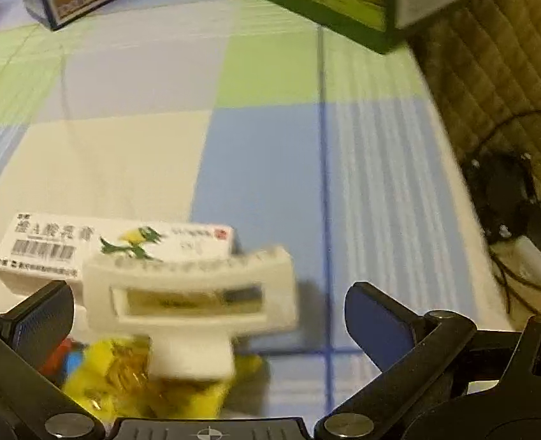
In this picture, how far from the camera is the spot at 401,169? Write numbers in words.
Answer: twenty-eight centimetres
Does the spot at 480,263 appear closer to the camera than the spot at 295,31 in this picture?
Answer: yes
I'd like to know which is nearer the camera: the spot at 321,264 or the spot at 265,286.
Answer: the spot at 265,286
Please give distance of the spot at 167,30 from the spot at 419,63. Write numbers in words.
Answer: thirty centimetres
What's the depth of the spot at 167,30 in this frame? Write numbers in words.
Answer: thirty-nine centimetres
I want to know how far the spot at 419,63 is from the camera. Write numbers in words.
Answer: fifty-two centimetres
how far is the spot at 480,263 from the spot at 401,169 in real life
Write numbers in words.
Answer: eight centimetres
